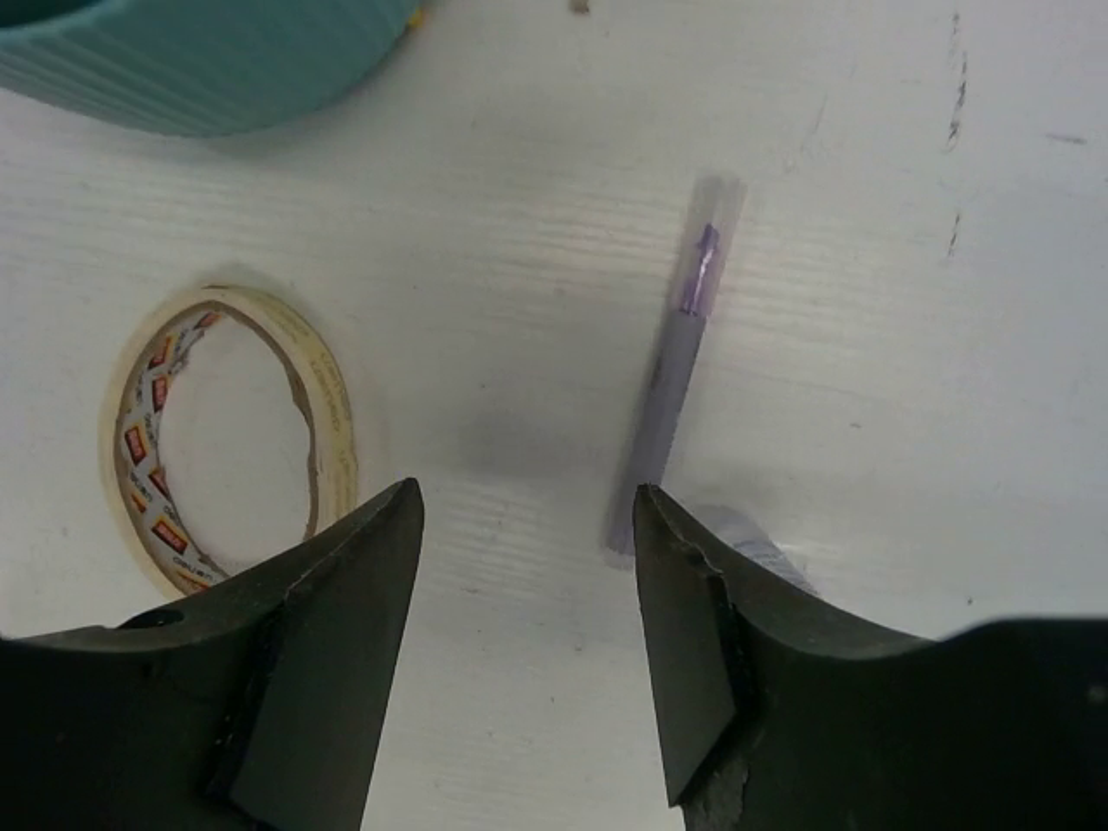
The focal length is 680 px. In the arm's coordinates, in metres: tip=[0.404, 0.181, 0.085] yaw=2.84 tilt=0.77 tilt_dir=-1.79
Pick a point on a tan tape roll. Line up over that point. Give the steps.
Tan tape roll: at (132, 468)
Going straight down, the gripper lands at: (552, 453)
Error right in the image ≈ -0.132 m
Error up in the image ≈ -0.004 m
Image right, in the arm's axes = (cos(yaw), sin(yaw)) = (cos(2.84), sin(2.84)) = (-0.955, 0.297)
Image up, in the arm's axes = (-sin(yaw), cos(yaw)) = (-0.297, -0.955)
Move = error right × image right + error up × image up = -0.132 × (-0.955, 0.297) + (-0.004) × (-0.297, -0.955) = (0.127, -0.035) m
New position = tip + move = (0.404, 0.181) + (0.127, -0.035) = (0.531, 0.146) m
Distance to move = √(0.127² + (-0.035)²) = 0.132 m
Lined up to begin with (within 0.02 m)? 0.132 ≥ 0.02, so no
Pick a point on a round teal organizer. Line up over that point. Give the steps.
Round teal organizer: at (182, 68)
Going straight down, the gripper lands at: (552, 453)
Error right in the image ≈ -0.068 m
Error up in the image ≈ 0.090 m
Image right, in the arm's axes = (cos(yaw), sin(yaw)) = (cos(2.84), sin(2.84)) = (-0.955, 0.297)
Image up, in the arm's axes = (-sin(yaw), cos(yaw)) = (-0.297, -0.955)
Move = error right × image right + error up × image up = -0.068 × (-0.955, 0.297) + 0.090 × (-0.297, -0.955) = (0.038, -0.106) m
New position = tip + move = (0.404, 0.181) + (0.038, -0.106) = (0.442, 0.075) m
Distance to move = √(0.038² + (-0.106)²) = 0.113 m
Lined up to begin with (within 0.02 m)? 0.113 ≥ 0.02, so no
